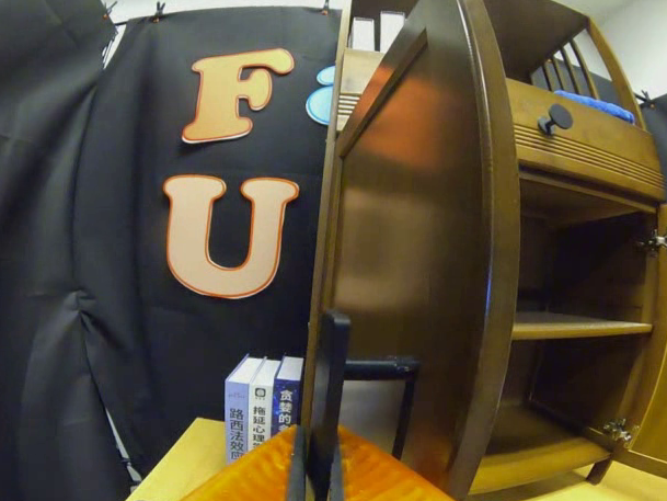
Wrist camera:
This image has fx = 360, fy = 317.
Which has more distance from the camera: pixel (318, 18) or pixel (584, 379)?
Pixel (318, 18)
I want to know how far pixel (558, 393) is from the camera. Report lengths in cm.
~63.4 cm
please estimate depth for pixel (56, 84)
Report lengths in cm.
~60.2 cm
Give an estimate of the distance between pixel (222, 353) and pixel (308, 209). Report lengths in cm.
~45.8 cm
